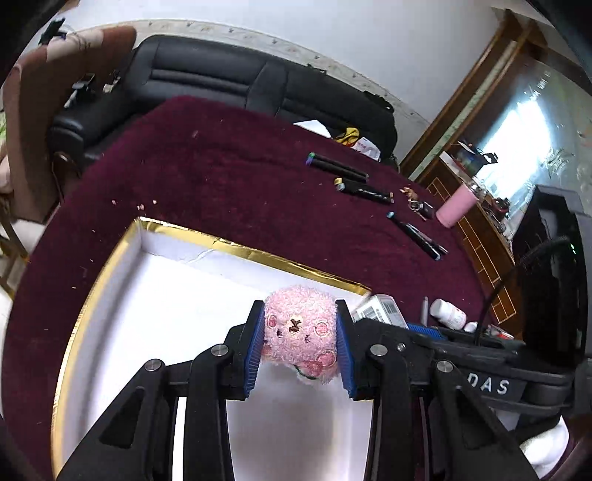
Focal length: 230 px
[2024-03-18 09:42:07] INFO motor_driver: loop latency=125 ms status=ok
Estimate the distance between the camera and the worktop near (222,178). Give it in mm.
It's roughly 278 mm from the lens.

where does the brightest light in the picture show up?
there's a bright white glare on the glassy surface at the upper right.

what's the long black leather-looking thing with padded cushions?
it's a black sofa.

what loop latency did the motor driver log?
125 ms

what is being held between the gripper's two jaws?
it's a small fluffy pink plush toy.

